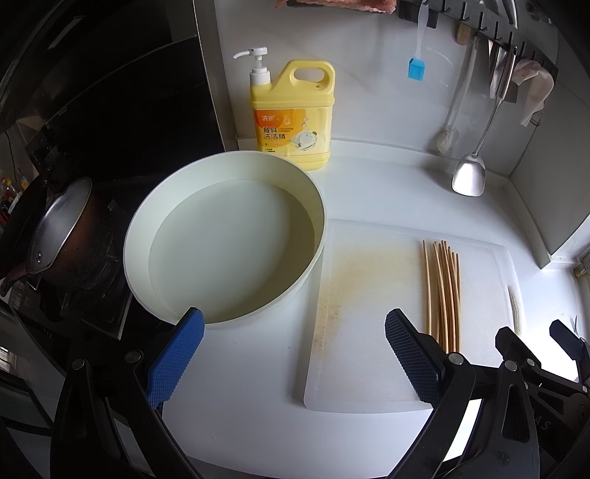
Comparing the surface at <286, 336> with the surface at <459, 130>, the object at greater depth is the surface at <459, 130>.
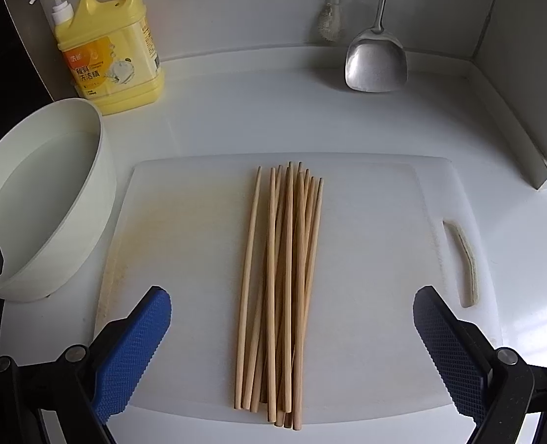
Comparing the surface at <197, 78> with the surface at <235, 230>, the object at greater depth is the surface at <197, 78>.
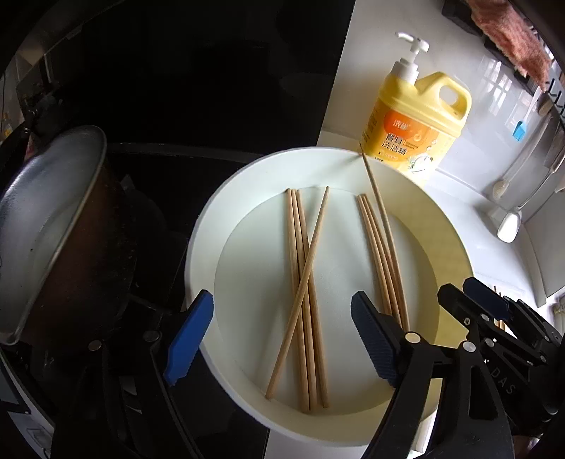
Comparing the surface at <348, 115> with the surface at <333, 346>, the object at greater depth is the surface at <348, 115>.
